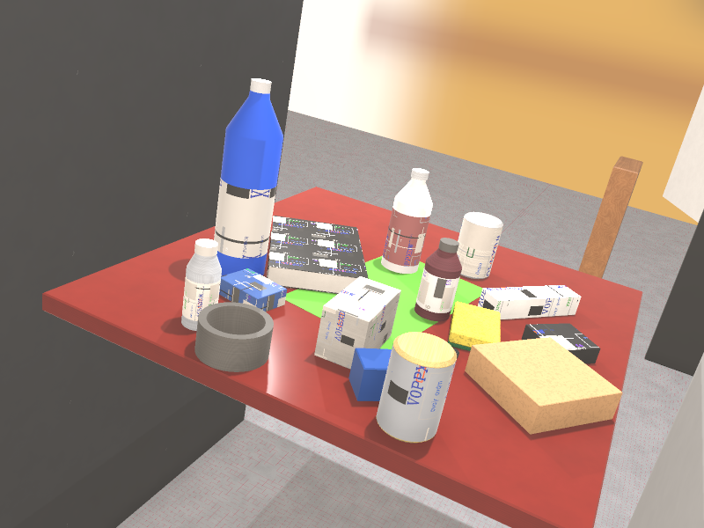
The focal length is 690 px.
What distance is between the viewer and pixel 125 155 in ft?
3.878

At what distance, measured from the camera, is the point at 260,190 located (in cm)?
104.9

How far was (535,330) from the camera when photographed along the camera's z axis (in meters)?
1.065

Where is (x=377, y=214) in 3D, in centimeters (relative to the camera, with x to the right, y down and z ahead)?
(5.6, -11.1, 153.7)

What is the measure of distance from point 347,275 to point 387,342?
0.158 m

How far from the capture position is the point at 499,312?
1108 mm

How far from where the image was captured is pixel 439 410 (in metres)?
0.788

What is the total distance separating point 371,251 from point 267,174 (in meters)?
0.345

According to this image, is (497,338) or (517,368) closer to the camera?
(517,368)

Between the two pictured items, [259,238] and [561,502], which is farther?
[259,238]

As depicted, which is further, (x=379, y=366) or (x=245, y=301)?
(x=245, y=301)

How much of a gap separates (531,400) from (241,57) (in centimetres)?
91.9

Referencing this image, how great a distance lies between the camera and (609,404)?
90.1 cm

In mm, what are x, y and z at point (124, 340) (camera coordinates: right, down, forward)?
(-303, 101, 914)

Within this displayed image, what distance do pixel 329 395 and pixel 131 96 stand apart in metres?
0.634

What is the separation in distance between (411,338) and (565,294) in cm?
50.8

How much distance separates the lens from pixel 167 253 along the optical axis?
1.151 metres

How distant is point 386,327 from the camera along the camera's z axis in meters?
0.982

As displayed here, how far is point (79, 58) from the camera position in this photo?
40.39 inches

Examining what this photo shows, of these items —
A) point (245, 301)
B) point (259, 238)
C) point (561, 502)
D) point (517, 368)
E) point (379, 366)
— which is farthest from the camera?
point (259, 238)

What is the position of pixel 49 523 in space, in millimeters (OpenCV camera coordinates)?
(-582, 499, 1322)

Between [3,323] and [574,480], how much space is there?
0.852m

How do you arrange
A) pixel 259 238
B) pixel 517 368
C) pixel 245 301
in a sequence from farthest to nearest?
pixel 259 238, pixel 245 301, pixel 517 368
